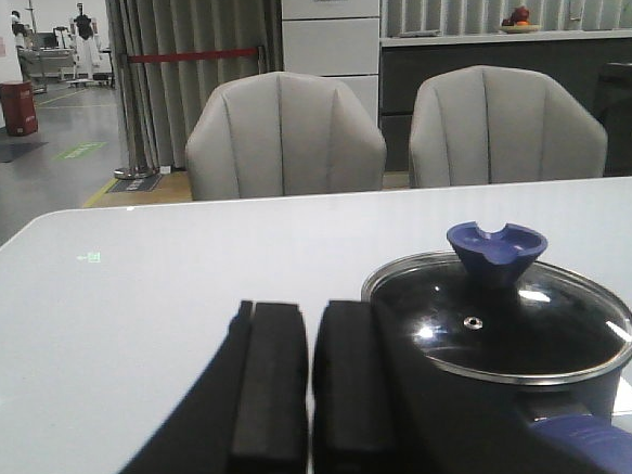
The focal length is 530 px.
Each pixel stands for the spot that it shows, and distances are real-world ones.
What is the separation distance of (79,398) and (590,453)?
0.353m

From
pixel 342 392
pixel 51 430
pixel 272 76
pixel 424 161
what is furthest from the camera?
pixel 272 76

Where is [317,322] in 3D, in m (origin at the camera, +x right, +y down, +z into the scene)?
(0.001, 0.082, 0.513)

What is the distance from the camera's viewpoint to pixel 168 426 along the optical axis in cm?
7.6

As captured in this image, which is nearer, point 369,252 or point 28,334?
point 28,334

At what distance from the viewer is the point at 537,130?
1324mm

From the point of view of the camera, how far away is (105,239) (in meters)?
0.731

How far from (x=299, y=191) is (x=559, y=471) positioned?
50.80 inches

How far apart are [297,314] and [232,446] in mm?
38

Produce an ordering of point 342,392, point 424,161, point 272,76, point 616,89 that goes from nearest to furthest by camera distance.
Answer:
point 342,392 < point 424,161 < point 272,76 < point 616,89

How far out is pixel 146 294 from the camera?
0.578 m

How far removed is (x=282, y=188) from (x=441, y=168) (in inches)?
15.65

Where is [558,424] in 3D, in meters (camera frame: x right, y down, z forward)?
(0.116, 0.090, 0.263)

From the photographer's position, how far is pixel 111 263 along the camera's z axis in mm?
655

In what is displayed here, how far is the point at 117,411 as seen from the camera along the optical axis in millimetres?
404

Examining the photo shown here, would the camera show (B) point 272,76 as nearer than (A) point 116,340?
No

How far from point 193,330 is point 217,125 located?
2.697ft

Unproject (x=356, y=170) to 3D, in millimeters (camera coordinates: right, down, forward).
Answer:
(97, -160, 1276)

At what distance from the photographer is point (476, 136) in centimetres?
134.2

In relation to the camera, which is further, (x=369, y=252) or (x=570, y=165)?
(x=570, y=165)

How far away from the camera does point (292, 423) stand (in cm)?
8.1

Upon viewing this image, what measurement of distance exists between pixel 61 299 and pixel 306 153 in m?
0.839

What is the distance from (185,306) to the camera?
550 mm
